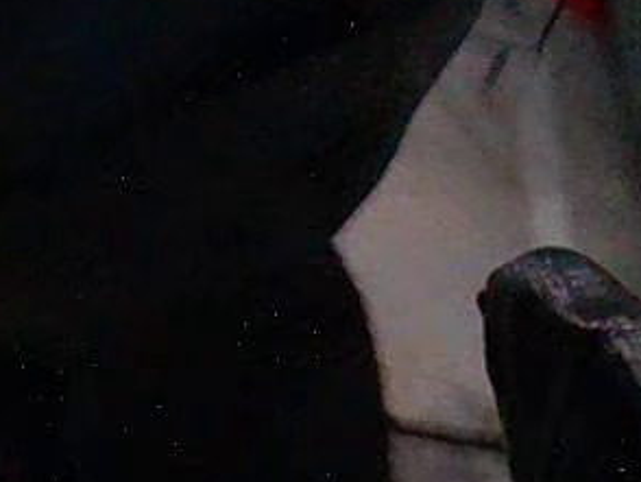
- If I'm looking through this camera, how far away is the surface at (x=622, y=400)? Measure in centimetres.
- 7.3 centimeters
- For this image, is the surface at (x=565, y=332) less than 20 centimeters away from the camera? Reply YES or NO.
- YES
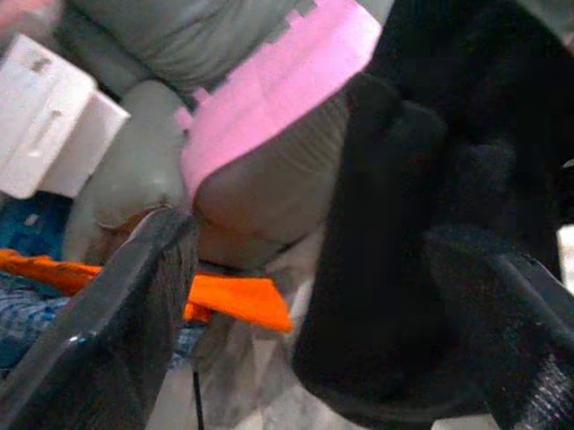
- If I'm looking through this camera, how far away is the surface at (x=489, y=258)? Measure in centimetres.
- 7.6 centimeters
- For this image, is the surface at (x=525, y=401) less than 5 centimeters away from the camera? Reply YES or NO.
- NO
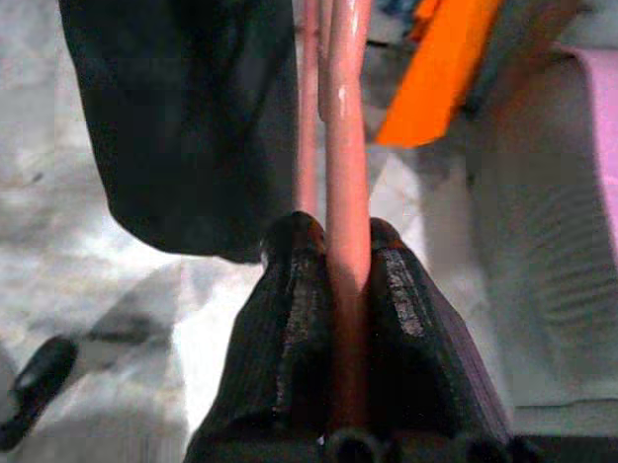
- If I'm looking through this camera, how far away is the surface at (x=161, y=441)? Measure in centimetres.
- 64.0 centimeters
- For this image, is the surface at (x=92, y=342) less than 200 centimeters away from the camera? Reply YES or NO.
- YES
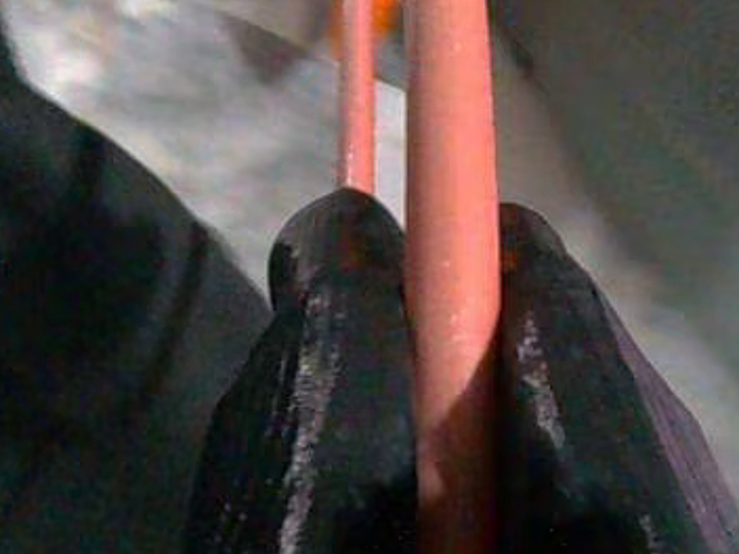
- If I'm looking through this camera, how far away is the surface at (x=265, y=376)? Measure in centimetres.
- 6.3 centimeters
- For this image, is the surface at (x=391, y=368) less than 10 centimeters away from the camera? Reply YES or NO.
- YES
